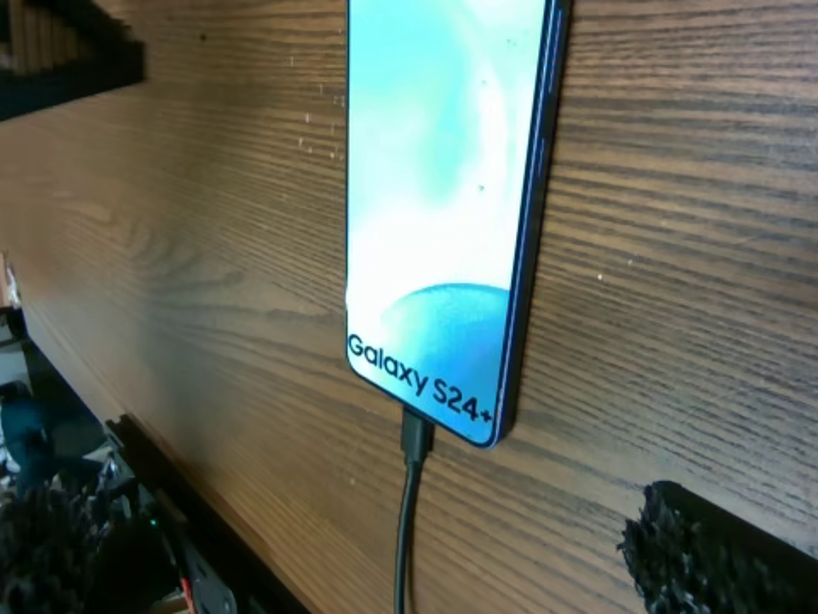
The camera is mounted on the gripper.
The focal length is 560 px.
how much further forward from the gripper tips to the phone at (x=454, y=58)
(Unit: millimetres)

97 millimetres.

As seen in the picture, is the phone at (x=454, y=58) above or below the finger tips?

Above.

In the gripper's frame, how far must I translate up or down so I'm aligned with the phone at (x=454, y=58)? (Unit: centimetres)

Up 7.0 centimetres.

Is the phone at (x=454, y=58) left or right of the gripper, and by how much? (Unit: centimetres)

Right 2.1 centimetres.

